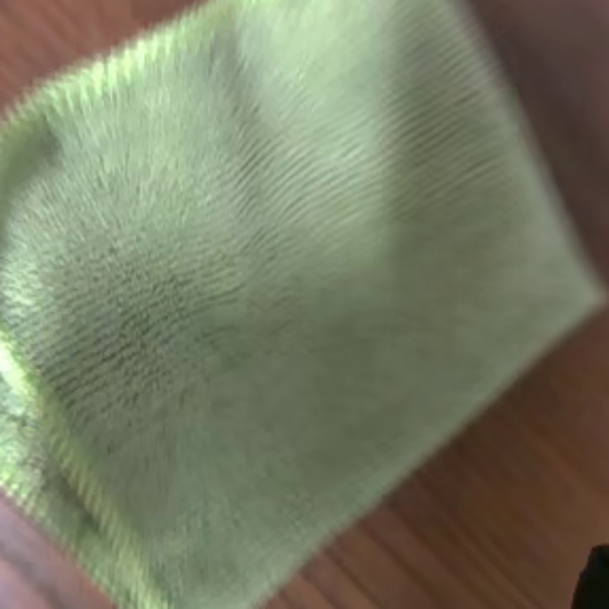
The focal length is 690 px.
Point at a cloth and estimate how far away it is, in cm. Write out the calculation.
Position in the image: (187, 304)
Edges: (79, 67), (377, 499)
Span in the image = sqrt((377 - 79)^2 + (499 - 67)^2) = 525 px
True span: about 11.5 cm
Distance = focal length * true span / span in the image = 690 * 11.5 / 525 = 15.1 cm
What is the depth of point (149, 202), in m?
0.137
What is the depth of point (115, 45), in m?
0.183
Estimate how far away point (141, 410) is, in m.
0.142
